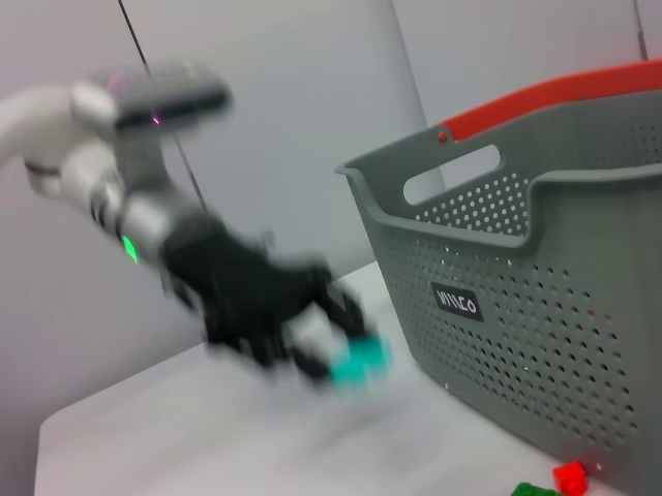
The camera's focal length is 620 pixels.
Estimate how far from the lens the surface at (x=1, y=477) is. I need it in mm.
788 millimeters
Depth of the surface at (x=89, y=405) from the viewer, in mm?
760 millimeters
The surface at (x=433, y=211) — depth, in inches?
23.6 inches
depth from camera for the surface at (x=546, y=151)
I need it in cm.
61.3 centimeters
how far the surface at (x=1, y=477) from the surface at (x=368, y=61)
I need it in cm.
72.5 centimeters
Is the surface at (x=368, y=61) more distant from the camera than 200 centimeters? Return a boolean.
False
